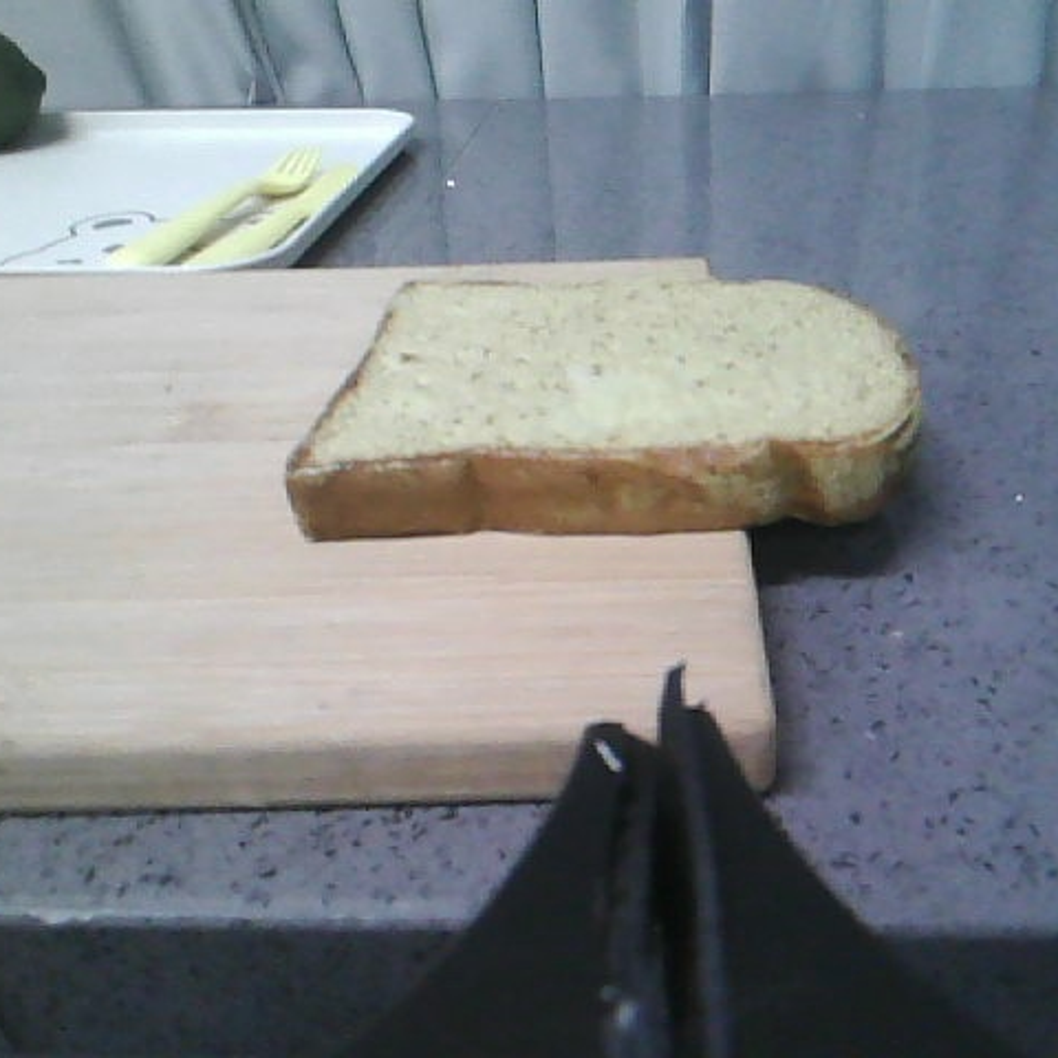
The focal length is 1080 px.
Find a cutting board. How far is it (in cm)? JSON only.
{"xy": [146, 640], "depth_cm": 21.5}
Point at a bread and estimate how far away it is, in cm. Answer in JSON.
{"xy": [611, 406], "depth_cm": 25.4}
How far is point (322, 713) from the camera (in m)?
0.20
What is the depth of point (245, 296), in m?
0.37
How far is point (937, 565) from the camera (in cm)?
25.7
